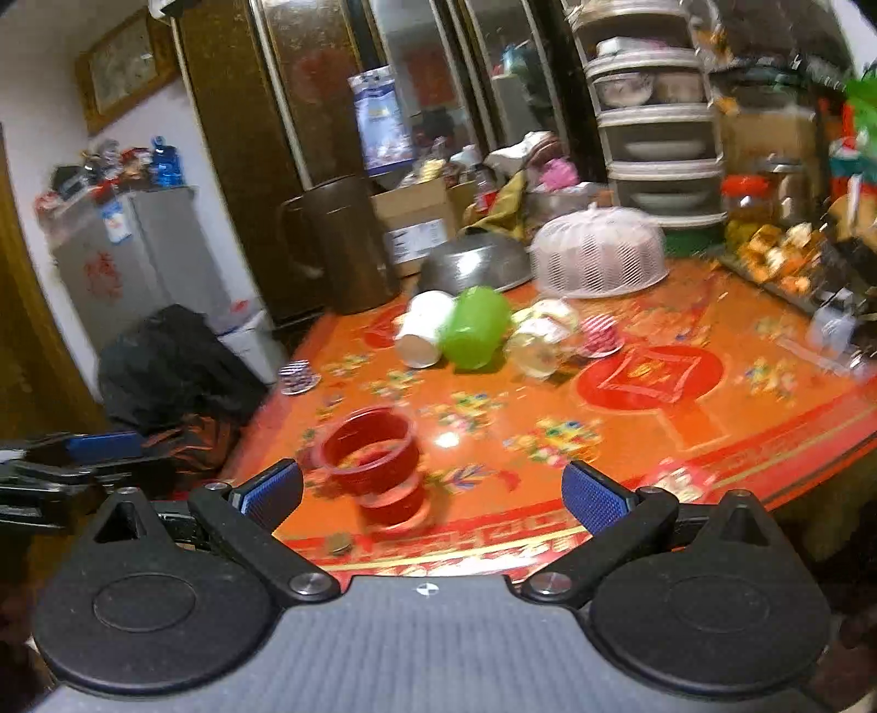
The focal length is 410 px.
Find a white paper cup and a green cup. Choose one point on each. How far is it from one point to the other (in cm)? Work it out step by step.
White paper cup: at (427, 315), depth ≈ 48.0 cm
Green cup: at (476, 328), depth ≈ 43.0 cm
Difference across the image ≈ 5.6 cm
Depth difference = 48.0 - 43.0 = 5.0 cm
Straight-line distance = √(difference across the image² + depth difference²) = √(5.6² + 5.0²) = 7.5 cm
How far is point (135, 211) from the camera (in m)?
1.12
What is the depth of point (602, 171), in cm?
121.8
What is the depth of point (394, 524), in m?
0.28
